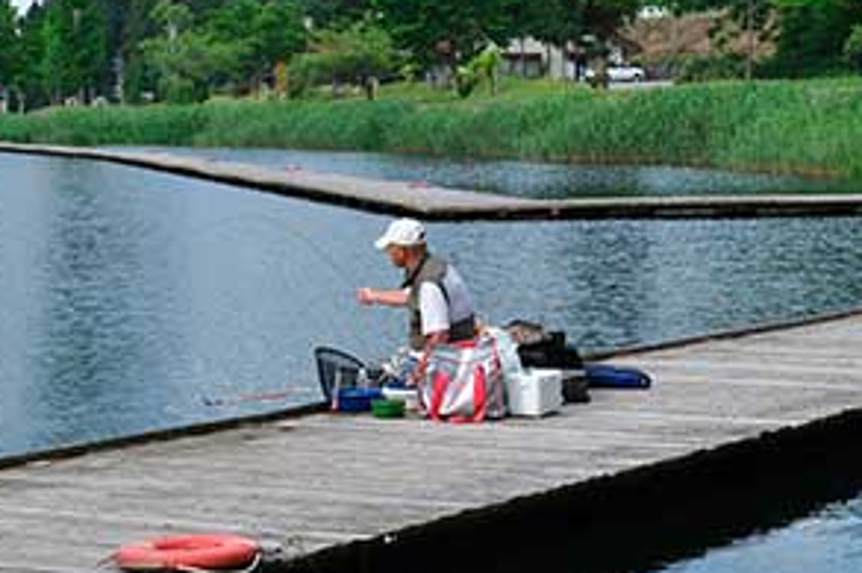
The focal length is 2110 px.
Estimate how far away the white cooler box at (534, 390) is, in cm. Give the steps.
Opposite edges: (505, 393), (562, 393)
Actual size: about 33.0 cm
Size in pixels = 562 - 505 = 57 px
Depth = focal length * actual size / size in pixels = 2110 * 33.0 / 57 = 1221.6 cm
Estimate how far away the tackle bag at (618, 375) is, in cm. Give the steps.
Opposite edges: (585, 375), (651, 377)
Actual size: about 41.7 cm
Size in pixels = sqrt((651 - 585)^2 + (377 - 375)^2) = 66 px
Depth = focal length * actual size / size in pixels = 2110 * 41.7 / 66 = 1333.1 cm
